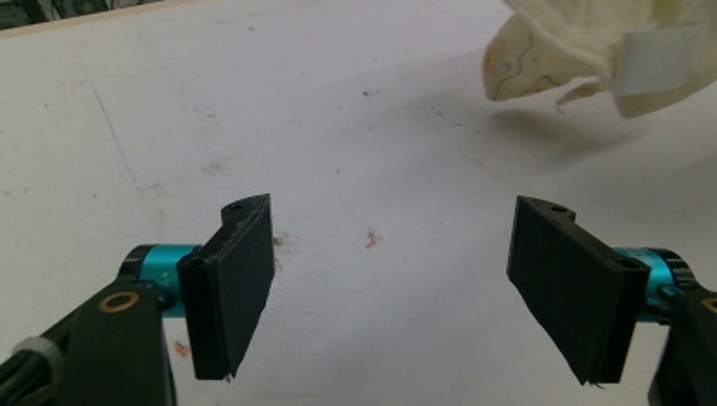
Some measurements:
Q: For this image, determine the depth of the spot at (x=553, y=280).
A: Estimated at 0.09 m.
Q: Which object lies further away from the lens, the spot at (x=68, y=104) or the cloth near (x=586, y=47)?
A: Farther: the spot at (x=68, y=104)
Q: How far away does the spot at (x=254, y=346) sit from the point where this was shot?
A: The depth is 0.16 m.
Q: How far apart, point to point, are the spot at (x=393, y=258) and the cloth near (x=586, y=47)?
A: 0.17 m
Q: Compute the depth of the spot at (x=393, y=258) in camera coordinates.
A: The depth is 0.19 m.
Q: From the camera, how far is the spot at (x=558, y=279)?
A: 0.08 m or so.
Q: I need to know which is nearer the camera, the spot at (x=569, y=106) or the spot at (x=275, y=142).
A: The spot at (x=275, y=142), I think.
